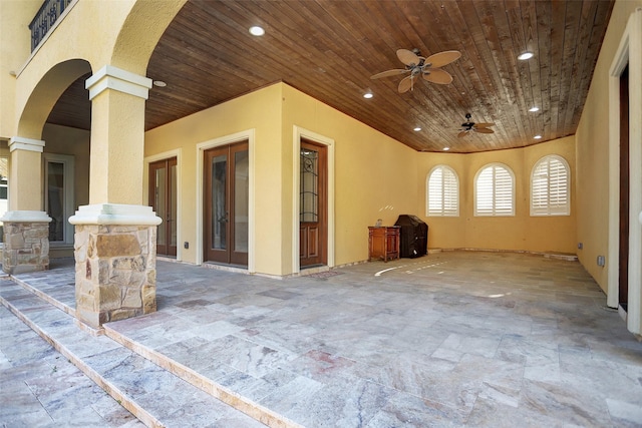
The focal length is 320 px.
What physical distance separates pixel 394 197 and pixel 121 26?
21.4 ft

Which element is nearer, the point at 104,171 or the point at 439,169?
the point at 104,171

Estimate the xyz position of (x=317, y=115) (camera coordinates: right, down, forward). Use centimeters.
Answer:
(-6, -170, 546)

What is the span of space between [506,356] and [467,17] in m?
3.23

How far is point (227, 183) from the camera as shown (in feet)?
18.8

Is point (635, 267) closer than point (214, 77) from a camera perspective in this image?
Yes

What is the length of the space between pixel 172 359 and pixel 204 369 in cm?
28

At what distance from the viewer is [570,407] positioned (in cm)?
148

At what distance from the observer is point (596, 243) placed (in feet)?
14.7

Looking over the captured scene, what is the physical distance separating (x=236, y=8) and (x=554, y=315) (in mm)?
4240

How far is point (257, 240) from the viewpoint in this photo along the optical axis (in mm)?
5004

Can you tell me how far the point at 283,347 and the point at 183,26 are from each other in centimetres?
339

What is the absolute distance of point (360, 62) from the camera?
4203 mm

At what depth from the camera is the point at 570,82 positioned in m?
4.80

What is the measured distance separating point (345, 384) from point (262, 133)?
4.09 m

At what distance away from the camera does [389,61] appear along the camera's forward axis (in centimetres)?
420

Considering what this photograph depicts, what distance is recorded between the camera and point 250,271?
505 centimetres

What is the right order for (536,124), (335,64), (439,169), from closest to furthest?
(335,64)
(536,124)
(439,169)

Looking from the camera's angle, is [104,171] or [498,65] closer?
[104,171]

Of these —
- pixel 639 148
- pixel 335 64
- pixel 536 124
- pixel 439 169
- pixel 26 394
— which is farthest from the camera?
pixel 439 169

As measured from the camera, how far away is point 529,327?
8.59 ft

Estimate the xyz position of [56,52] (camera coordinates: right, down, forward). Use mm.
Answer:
(-3146, -1922, 3766)

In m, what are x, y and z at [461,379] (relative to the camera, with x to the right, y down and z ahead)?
(0.78, 0.91, 1.74)
